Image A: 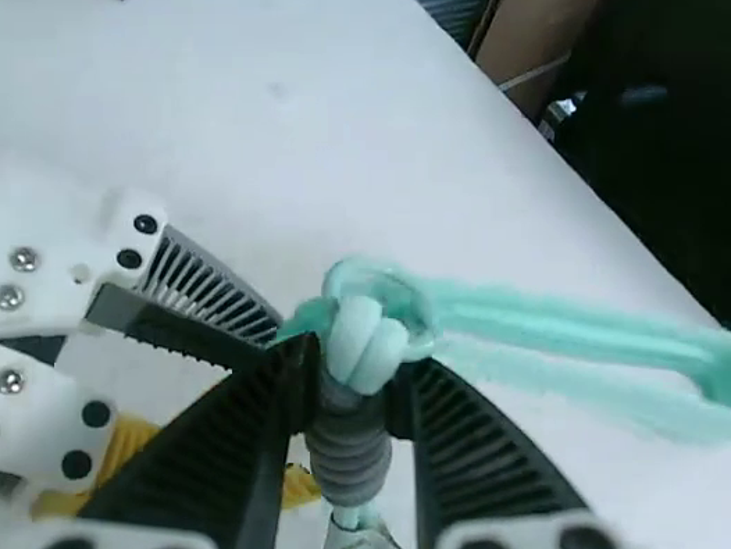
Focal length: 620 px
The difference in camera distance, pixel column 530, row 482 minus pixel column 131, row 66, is -13 in.
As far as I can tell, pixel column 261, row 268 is 15 in from the camera.
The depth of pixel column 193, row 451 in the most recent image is 4 in.
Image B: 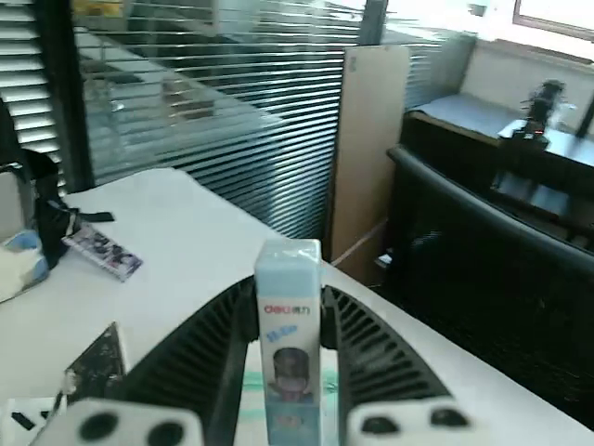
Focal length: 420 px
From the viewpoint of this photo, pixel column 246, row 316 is 5 in away.
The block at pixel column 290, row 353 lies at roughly 5 in from the camera.
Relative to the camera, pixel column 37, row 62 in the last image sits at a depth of 25 in.
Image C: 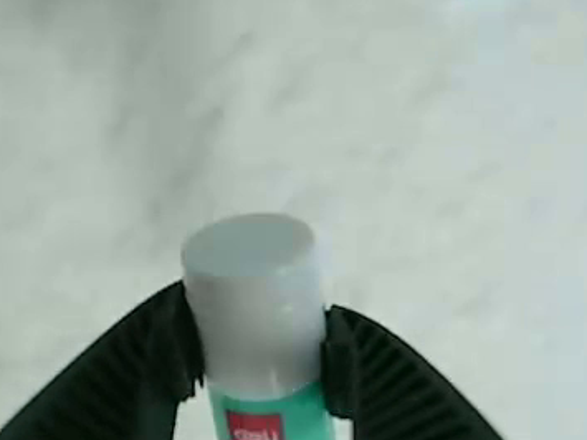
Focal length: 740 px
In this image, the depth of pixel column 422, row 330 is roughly 10 in.
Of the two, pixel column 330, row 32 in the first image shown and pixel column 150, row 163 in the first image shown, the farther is pixel column 330, row 32 in the first image shown.
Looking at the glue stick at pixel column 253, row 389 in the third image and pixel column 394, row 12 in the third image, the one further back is pixel column 394, row 12 in the third image.
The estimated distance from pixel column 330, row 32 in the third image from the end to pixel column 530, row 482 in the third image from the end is 19 in.
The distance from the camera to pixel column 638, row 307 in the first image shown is 19 in.
